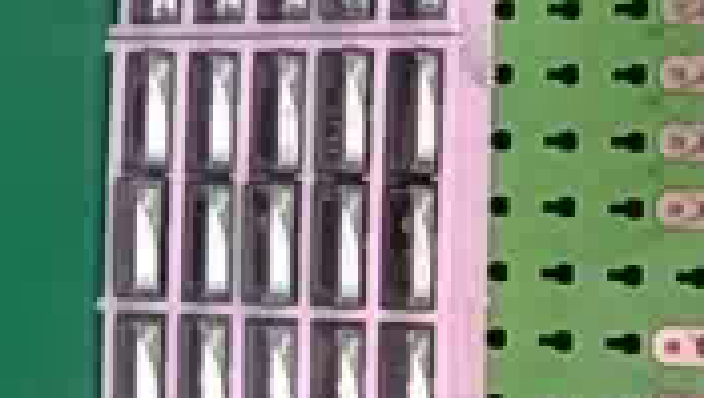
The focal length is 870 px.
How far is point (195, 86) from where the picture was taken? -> 21.9 inches
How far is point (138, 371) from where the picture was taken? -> 21.9 inches
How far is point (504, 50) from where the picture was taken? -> 25.7 inches
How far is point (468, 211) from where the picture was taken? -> 22.7 inches
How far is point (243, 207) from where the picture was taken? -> 21.2 inches
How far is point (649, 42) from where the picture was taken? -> 24.5 inches
